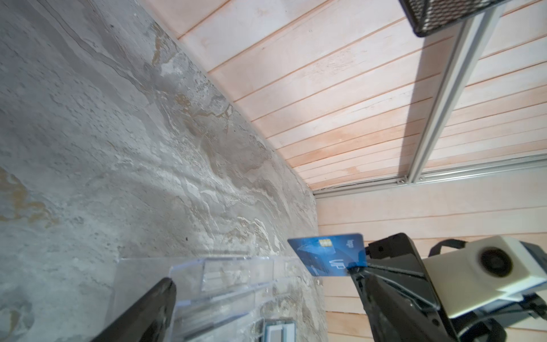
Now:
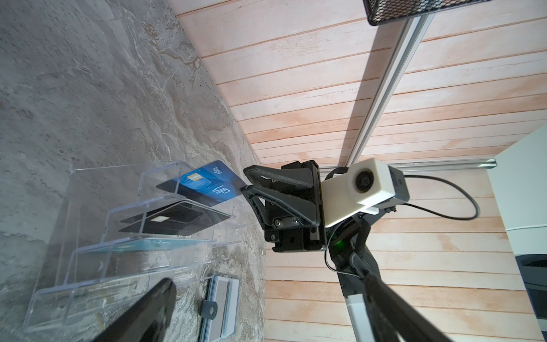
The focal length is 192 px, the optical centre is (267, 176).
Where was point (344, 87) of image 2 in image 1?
[393, 93]
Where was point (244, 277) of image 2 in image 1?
[300, 316]
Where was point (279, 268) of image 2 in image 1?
[340, 298]
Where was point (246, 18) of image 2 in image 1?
[271, 56]
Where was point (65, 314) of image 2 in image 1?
out of view
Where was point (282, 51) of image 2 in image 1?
[313, 75]
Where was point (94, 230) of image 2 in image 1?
hidden
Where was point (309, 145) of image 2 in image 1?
[358, 159]
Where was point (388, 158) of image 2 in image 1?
[468, 159]
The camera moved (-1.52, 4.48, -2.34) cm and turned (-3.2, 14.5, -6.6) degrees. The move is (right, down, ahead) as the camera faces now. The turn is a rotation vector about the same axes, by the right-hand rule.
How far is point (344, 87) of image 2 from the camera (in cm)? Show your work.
In image 1: (393, 93)
Lens distortion: small, but non-square pixels can throw off triangulation
Estimated depth ≈ 48.6 cm
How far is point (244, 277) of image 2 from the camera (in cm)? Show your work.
In image 1: (300, 316)
Lens distortion: small, but non-square pixels can throw off triangulation
Estimated depth ≈ 52.8 cm
